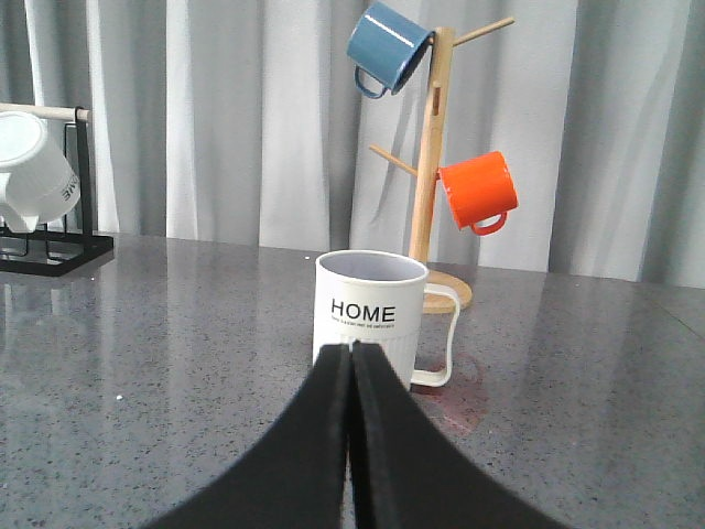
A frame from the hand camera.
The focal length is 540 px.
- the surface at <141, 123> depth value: 792 mm.
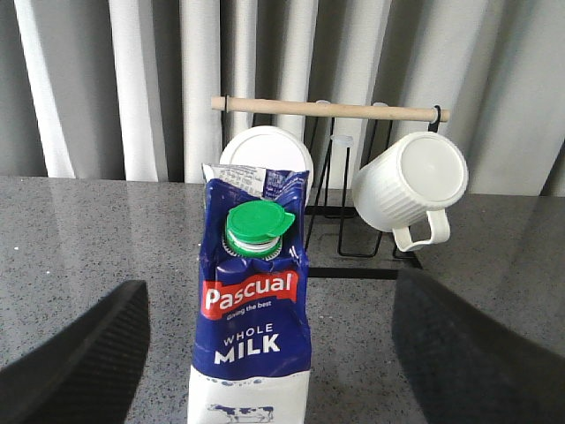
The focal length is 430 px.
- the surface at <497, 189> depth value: 691 mm.
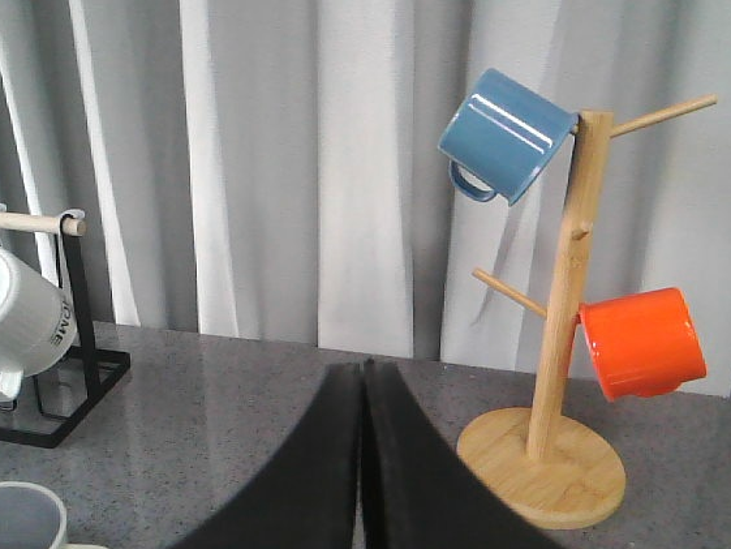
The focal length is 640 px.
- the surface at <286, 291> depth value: 711 mm.
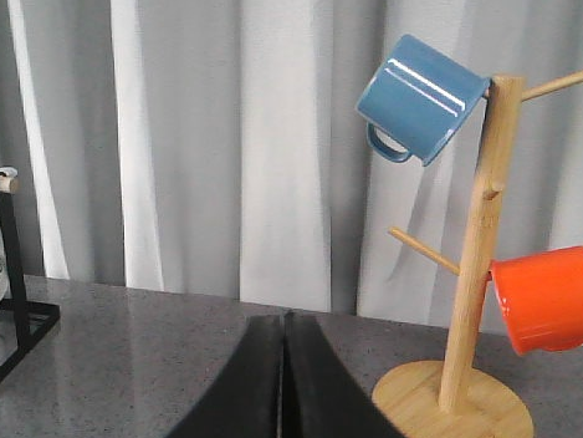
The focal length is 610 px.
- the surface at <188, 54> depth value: 613 mm.
